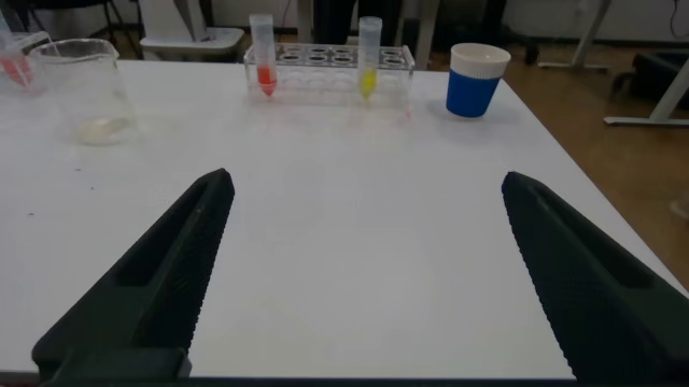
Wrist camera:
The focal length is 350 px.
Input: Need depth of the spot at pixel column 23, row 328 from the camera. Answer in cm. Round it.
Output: 25 cm
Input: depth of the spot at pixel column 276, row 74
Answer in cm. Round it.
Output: 53 cm
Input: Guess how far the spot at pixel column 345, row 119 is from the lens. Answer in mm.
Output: 506 mm
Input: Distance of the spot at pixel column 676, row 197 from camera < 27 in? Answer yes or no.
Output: no
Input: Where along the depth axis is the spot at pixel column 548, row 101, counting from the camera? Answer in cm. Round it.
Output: 229 cm
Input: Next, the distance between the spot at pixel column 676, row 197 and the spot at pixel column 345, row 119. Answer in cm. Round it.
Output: 183 cm
